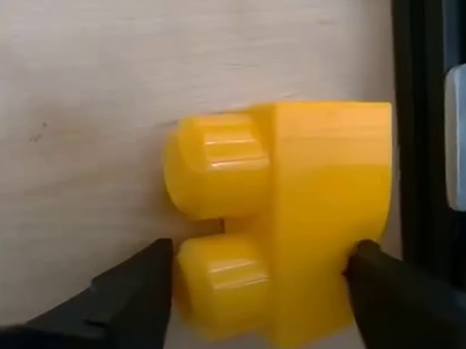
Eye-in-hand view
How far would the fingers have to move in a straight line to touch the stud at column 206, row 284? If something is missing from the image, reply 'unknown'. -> 27 millimetres
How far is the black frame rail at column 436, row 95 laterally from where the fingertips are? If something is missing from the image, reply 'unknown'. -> right by 54 millimetres
